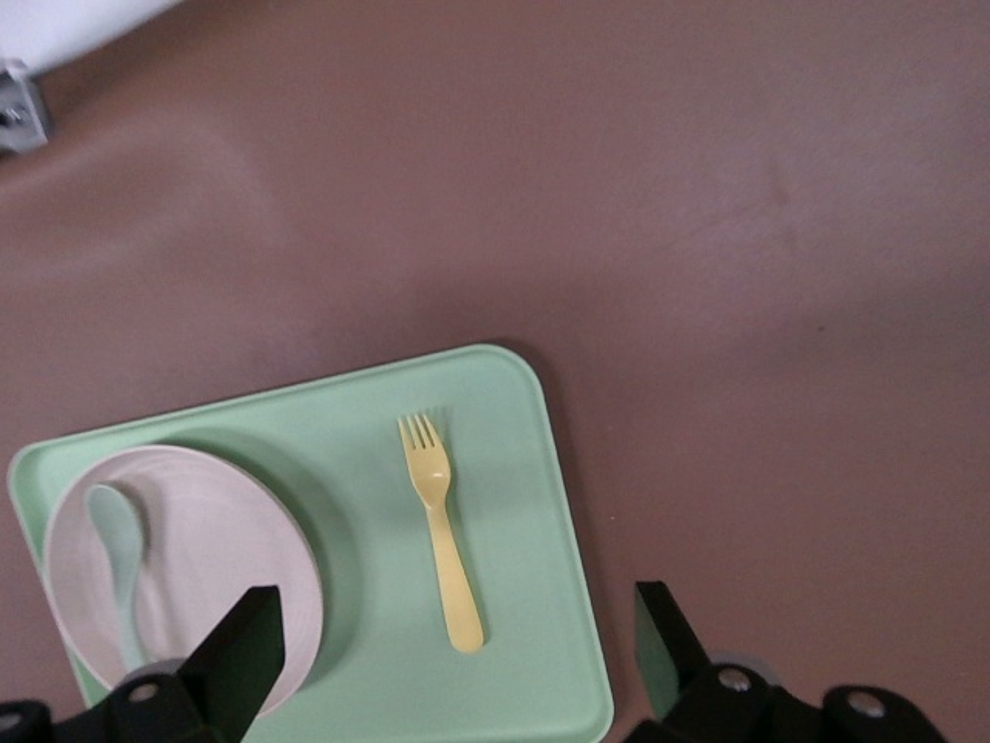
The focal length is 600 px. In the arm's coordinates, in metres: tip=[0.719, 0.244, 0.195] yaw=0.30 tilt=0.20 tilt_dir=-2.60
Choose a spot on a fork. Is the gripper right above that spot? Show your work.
Fork: at (427, 460)
Where the gripper would land: (539, 424)
Error right in the picture ≈ -0.067 m
Error up in the picture ≈ -0.023 m
Picture right, in the arm's axes = (cos(yaw), sin(yaw)) = (cos(0.30), sin(0.30)) = (0.955, 0.296)
Picture up, in the arm's axes = (-sin(yaw), cos(yaw)) = (-0.296, 0.955)
Move = error right * picture right + error up * picture up = -0.067 * (0.955, 0.296) + (-0.023) * (-0.296, 0.955) = (-0.057, -0.042) m
New position = tip + move = (0.719, 0.244) + (-0.057, -0.042) = (0.662, 0.202) m
Distance to move = sqrt((-0.057)^2 + (-0.042)^2) = 0.071 m
Lined up (within 0.02 m)? 0.071 >= 0.02, so no
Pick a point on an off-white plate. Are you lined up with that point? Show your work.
Off-white plate: at (221, 537)
Where the gripper would land: (539, 424)
Error right in the picture ≈ -0.211 m
Error up in the picture ≈ -0.083 m
Picture right, in the arm's axes = (cos(yaw), sin(yaw)) = (cos(0.30), sin(0.30)) = (0.955, 0.296)
Picture up, in the arm's axes = (-sin(yaw), cos(yaw)) = (-0.296, 0.955)
Move = error right * picture right + error up * picture up = -0.211 * (0.955, 0.296) + (-0.083) * (-0.296, 0.955) = (-0.177, -0.142) m
New position = tip + move = (0.719, 0.244) + (-0.177, -0.142) = (0.542, 0.102) m
Distance to move = sqrt((-0.177)^2 + (-0.142)^2) = 0.227 m
Lined up (within 0.02 m)? 0.227 >= 0.02, so no
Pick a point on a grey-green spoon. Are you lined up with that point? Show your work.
Grey-green spoon: at (115, 517)
Where the gripper would land: (539, 424)
Error right in the picture ≈ -0.282 m
Error up in the picture ≈ -0.070 m
Picture right, in the arm's axes = (cos(yaw), sin(yaw)) = (cos(0.30), sin(0.30)) = (0.955, 0.296)
Picture up, in the arm's axes = (-sin(yaw), cos(yaw)) = (-0.296, 0.955)
Move = error right * picture right + error up * picture up = -0.282 * (0.955, 0.296) + (-0.070) * (-0.296, 0.955) = (-0.249, -0.150) m
New position = tip + move = (0.719, 0.244) + (-0.249, -0.150) = (0.470, 0.094) m
Distance to move = sqrt((-0.249)^2 + (-0.150)^2) = 0.291 m
Lined up (within 0.02 m)? 0.291 >= 0.02, so no
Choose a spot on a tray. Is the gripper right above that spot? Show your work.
Tray: at (390, 680)
Where the gripper would land: (539, 424)
Error right in the picture ≈ -0.099 m
Error up in the picture ≈ -0.179 m
Picture right, in the arm's axes = (cos(yaw), sin(yaw)) = (cos(0.30), sin(0.30)) = (0.955, 0.296)
Picture up, in the arm's axes = (-sin(yaw), cos(yaw)) = (-0.296, 0.955)
Move = error right * picture right + error up * picture up = -0.099 * (0.955, 0.296) + (-0.179) * (-0.296, 0.955) = (-0.042, -0.200) m
New position = tip + move = (0.719, 0.244) + (-0.042, -0.200) = (0.677, 0.044) m
Distance to move = sqrt((-0.042)^2 + (-0.200)^2) = 0.204 m
Lined up (within 0.02 m)? 0.204 >= 0.02, so no
